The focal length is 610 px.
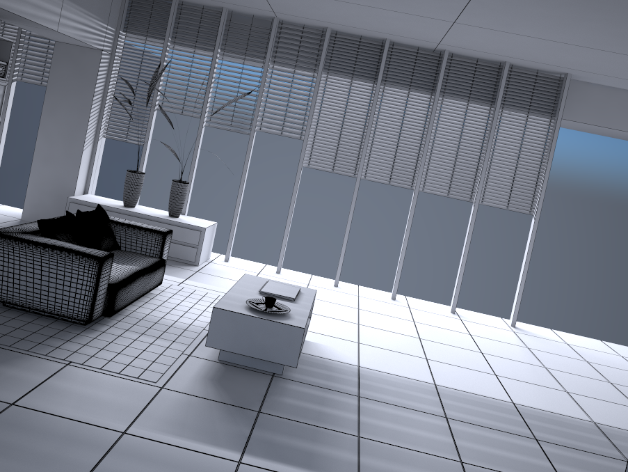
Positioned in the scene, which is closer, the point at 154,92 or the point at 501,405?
the point at 501,405

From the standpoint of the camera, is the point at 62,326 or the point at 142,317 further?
the point at 142,317

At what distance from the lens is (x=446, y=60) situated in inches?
281

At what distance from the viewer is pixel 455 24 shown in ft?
19.0

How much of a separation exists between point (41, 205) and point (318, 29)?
4.04 meters

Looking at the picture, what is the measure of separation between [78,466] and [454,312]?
5405mm

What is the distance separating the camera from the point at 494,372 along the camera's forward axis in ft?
18.3

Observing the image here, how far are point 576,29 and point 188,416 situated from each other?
4365 mm

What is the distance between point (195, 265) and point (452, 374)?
320 cm

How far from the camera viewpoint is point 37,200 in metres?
7.43

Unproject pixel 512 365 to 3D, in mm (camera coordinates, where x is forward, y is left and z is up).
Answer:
(5882, -1841, -1188)

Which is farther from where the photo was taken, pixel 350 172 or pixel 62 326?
pixel 350 172

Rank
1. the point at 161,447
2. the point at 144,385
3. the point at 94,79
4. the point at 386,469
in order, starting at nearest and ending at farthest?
1. the point at 161,447
2. the point at 386,469
3. the point at 144,385
4. the point at 94,79

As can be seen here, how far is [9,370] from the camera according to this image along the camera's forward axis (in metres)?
3.58

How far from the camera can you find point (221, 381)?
4.09 metres

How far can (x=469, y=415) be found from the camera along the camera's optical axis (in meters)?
4.44

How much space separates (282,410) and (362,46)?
15.9 feet

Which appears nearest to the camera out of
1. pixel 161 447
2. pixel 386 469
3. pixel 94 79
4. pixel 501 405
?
pixel 161 447

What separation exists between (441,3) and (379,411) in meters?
3.39

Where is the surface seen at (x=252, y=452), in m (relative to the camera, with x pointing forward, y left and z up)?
(3.31, 0.32, -1.11)

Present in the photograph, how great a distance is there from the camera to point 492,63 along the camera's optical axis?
23.8 ft

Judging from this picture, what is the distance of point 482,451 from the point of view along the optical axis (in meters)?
3.93

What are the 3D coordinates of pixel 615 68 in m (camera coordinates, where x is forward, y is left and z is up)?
(6.33, -3.17, 1.75)
